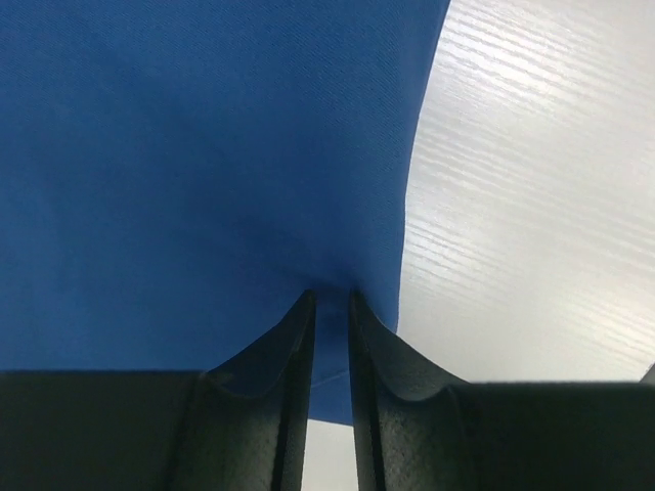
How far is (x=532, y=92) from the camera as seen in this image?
188 millimetres

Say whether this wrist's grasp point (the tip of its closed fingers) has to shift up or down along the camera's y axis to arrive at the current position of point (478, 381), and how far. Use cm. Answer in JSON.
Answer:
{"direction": "down", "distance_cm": 5.9}

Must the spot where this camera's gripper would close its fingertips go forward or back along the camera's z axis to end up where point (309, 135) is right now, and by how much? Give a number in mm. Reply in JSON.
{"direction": "back", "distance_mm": 19}

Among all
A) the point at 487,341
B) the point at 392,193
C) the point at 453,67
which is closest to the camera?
the point at 392,193

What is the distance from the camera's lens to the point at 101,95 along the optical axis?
0.128 metres

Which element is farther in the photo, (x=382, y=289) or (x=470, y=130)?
(x=470, y=130)

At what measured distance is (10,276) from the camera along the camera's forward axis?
14.8cm

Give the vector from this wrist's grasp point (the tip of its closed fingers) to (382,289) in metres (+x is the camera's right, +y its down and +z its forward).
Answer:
(0.019, -0.005, 0.002)

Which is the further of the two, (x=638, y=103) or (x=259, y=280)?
(x=638, y=103)

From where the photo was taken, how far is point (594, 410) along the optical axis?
0.033 m

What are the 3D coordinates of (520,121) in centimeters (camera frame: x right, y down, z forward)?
(9.0, -6.2, 19.2)

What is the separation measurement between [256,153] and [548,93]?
0.476 ft

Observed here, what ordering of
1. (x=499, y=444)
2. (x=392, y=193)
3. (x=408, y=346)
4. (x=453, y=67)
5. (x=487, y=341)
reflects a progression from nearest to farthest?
(x=499, y=444), (x=408, y=346), (x=392, y=193), (x=453, y=67), (x=487, y=341)

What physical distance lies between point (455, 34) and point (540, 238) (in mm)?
111

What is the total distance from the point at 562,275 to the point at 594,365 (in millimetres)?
65

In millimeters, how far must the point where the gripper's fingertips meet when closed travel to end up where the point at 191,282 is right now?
53

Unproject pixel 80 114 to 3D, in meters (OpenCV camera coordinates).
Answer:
(-0.084, -0.044, 0.130)

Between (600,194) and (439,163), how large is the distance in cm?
8.5

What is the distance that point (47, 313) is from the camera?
6.03 inches

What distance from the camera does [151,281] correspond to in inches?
5.88

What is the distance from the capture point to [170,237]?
14.4 centimetres

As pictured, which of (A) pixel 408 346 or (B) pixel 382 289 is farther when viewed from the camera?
(B) pixel 382 289

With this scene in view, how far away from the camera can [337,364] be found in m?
0.156

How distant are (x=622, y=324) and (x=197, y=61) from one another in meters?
0.254

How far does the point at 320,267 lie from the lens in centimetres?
14.6

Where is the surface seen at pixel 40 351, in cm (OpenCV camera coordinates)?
(-11.8, 4.1, 15.8)
